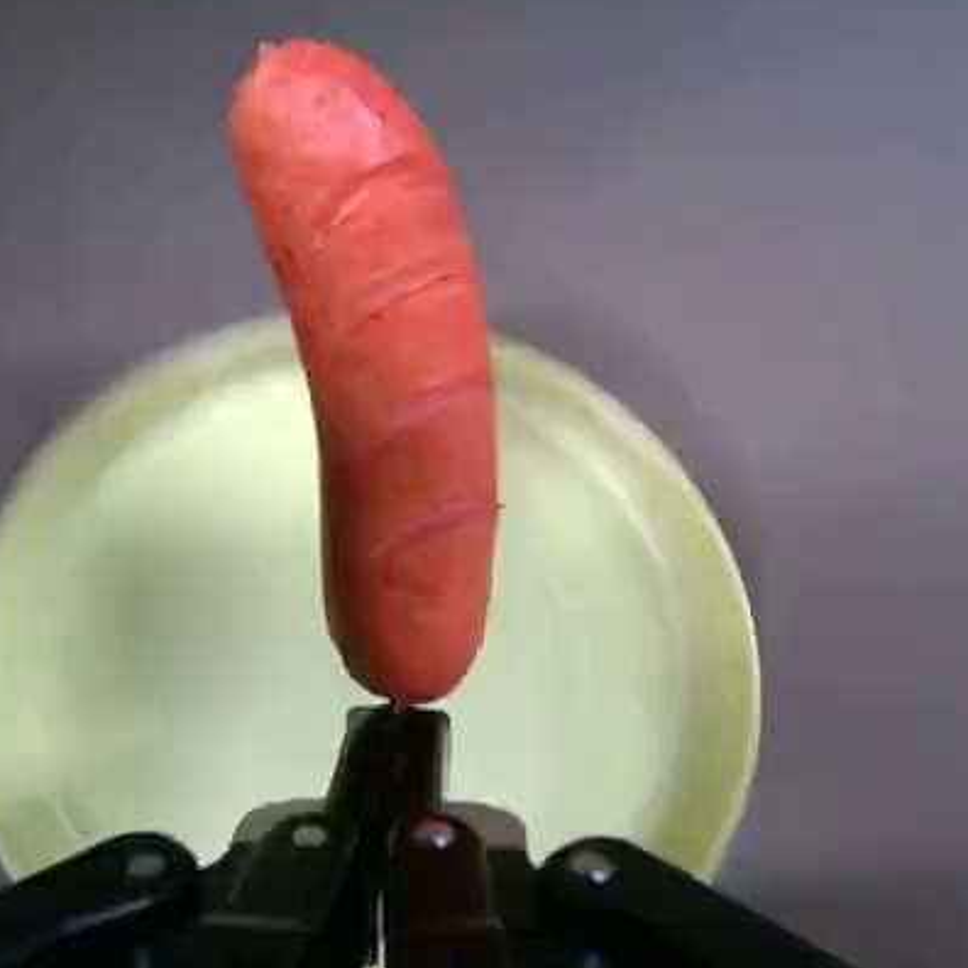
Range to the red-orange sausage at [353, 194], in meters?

0.116 meters

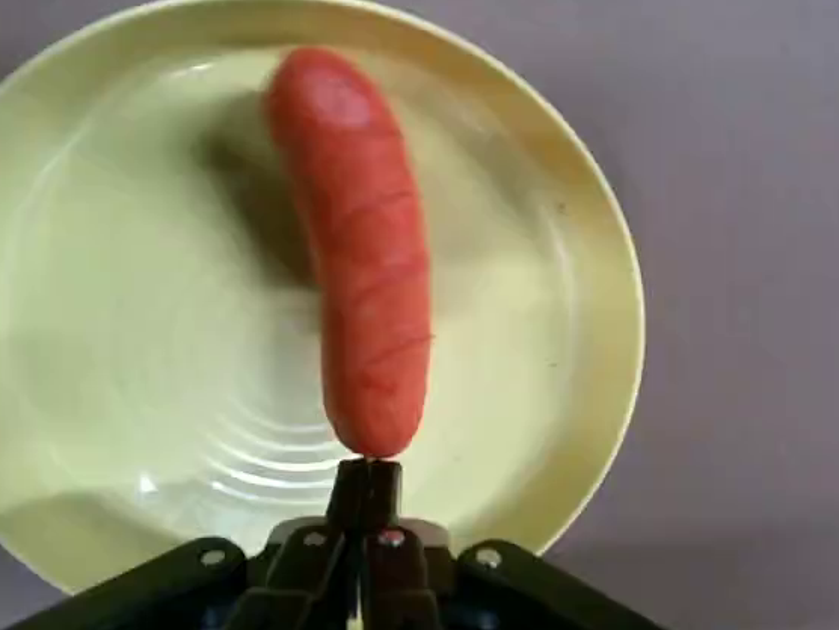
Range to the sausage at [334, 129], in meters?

0.122 meters

